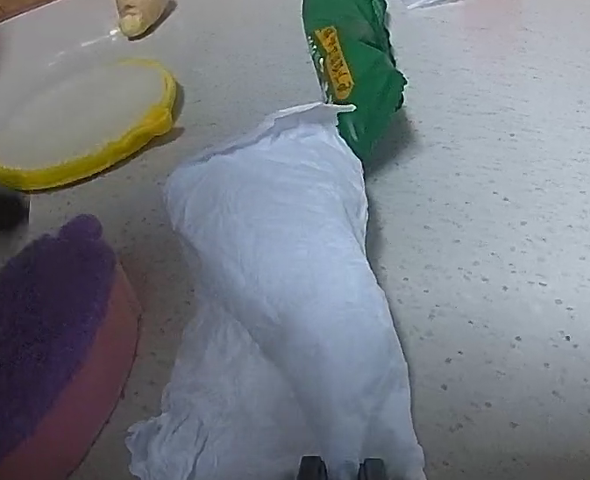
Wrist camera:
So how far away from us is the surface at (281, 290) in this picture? It's roughly 15 centimetres from the lens.
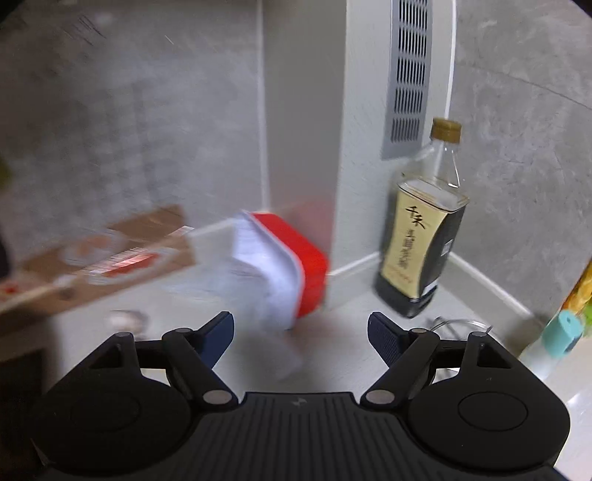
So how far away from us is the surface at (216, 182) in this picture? It's roughly 40 centimetres from the lens.
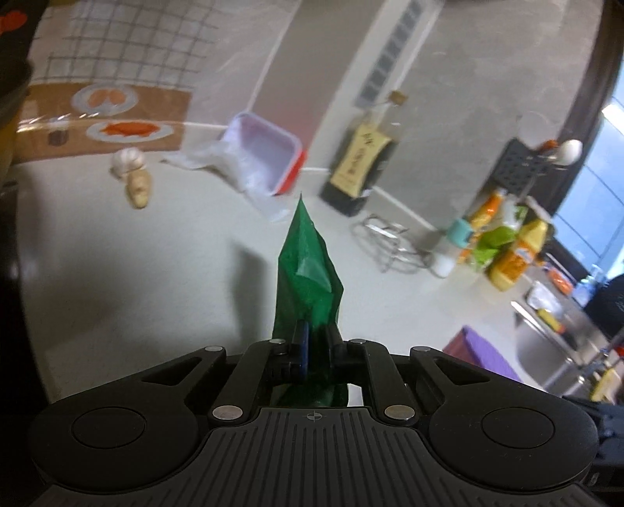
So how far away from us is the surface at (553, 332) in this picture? It's roughly 67 centimetres from the lens.
